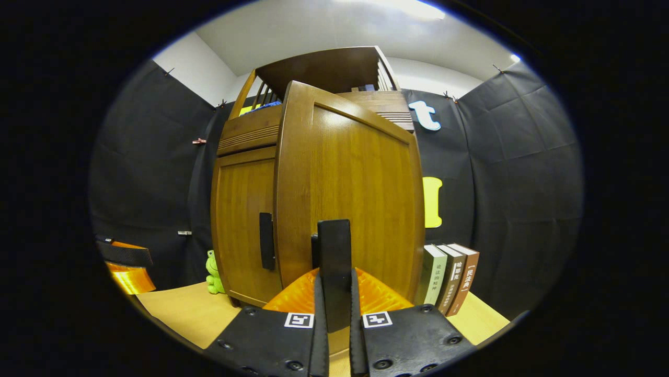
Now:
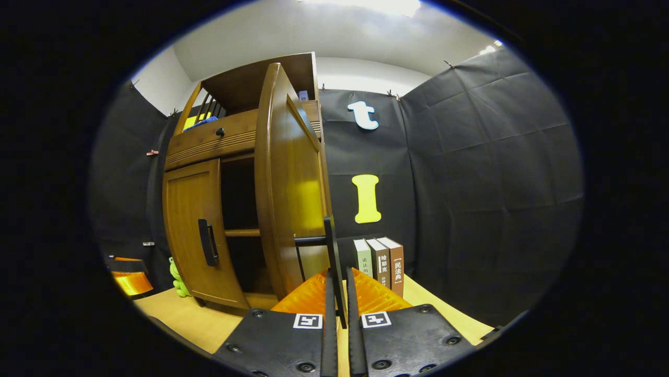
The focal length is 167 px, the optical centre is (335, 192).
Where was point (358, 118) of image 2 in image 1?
[420, 117]
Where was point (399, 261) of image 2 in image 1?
[472, 268]
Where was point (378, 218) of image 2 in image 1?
[439, 223]
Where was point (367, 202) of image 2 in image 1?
[430, 206]
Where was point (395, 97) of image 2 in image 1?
[452, 99]
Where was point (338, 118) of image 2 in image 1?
hidden
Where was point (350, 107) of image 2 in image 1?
[411, 106]
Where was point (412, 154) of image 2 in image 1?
[473, 159]
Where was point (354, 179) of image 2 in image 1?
[423, 180]
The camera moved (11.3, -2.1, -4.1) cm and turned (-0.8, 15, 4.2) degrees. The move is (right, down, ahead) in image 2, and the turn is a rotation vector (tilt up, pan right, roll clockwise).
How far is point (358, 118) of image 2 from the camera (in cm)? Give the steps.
Match in image 1: (420, 117)
Lens distortion: too large to triangulate
Estimated depth ~ 104.2 cm
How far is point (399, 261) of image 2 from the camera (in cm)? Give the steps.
Match in image 1: (472, 268)
Lens distortion: too large to triangulate
Estimated depth ~ 44.1 cm
